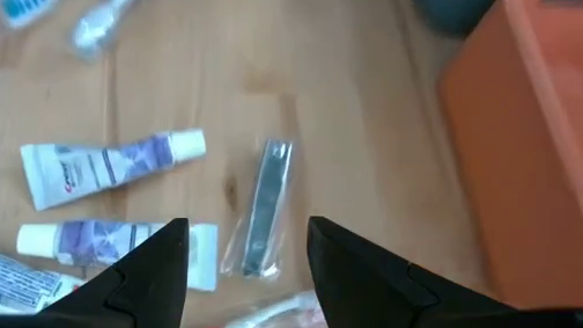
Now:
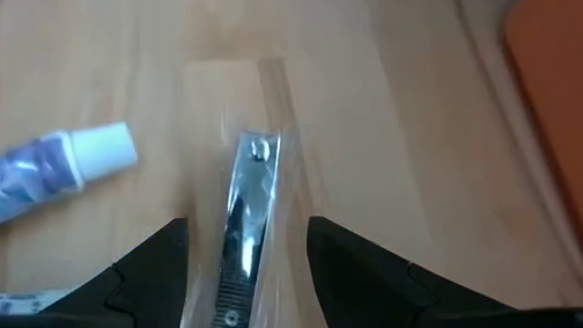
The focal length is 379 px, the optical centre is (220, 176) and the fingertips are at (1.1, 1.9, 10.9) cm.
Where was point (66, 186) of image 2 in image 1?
[167, 163]
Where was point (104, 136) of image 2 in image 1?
[190, 137]
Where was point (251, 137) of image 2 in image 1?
[274, 143]
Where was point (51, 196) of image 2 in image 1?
[159, 168]
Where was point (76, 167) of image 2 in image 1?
[174, 153]
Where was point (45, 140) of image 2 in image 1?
[159, 136]
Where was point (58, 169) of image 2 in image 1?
[165, 154]
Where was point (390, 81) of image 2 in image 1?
[363, 115]
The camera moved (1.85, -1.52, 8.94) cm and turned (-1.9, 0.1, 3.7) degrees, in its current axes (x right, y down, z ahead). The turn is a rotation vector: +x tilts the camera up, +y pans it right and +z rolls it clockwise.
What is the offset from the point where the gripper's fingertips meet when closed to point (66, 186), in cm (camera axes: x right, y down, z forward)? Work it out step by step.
Same point in image 1: (167, 163)
Lens distortion: small
Without the rotation = (167, 163) rotated by (1.9, -0.1, -3.7) degrees = (165, 154)
Disparity in x = 165 - 66 = 99 px
Pixels from centre = 165 - 220 = -55 px
Depth = (focal length × move right - pixels from centre × move ahead) / disparity = (379 × 1.85 - (-55) × 8.94) / 99 = (701.15 - (-491.7)) / 99 = 1192.85 / 99 = 12.0 cm
Right of the camera = (x - centre x) × depth / focal length = (66 - 220) × 12.0 / 379 = -4.9 cm
Down from the camera = (y - centre y) × depth / focal length = (186 - 176) × 12.0 / 379 = 0.3 cm
Offset = (right, down, depth) - fingertips = (-4.9, 0.3, 12.0) - (1.1, 1.9, 10.9) = (-6.0, -1.6, 1.1) cm
Between the fingers? no
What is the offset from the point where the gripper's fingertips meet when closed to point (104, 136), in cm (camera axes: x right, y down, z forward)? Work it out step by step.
Same point in image 1: (190, 137)
Lens distortion: small
Without the rotation = (190, 137) rotated by (1.9, -0.1, -3.7) degrees = (186, 126)
Disparity in x = 186 - 104 = 82 px
Pixels from centre = 186 - 220 = -34 px
Depth = (focal length × move right - pixels from centre × move ahead) / disparity = (379 × 1.85 - (-34) × 8.94) / 82 = (701.15 - (-303.96)) / 82 = 1005.11 / 82 = 12.3 cm
Right of the camera = (x - centre x) × depth / focal length = (104 - 220) × 12.3 / 379 = -3.8 cm
Down from the camera = (y - centre y) × depth / focal length = (136 - 176) × 12.3 / 379 = -1.3 cm
Offset = (right, down, depth) - fingertips = (-3.8, -1.3, 12.3) - (1.1, 1.9, 10.9) = (-4.9, -3.2, 1.4) cm
Between the fingers? no
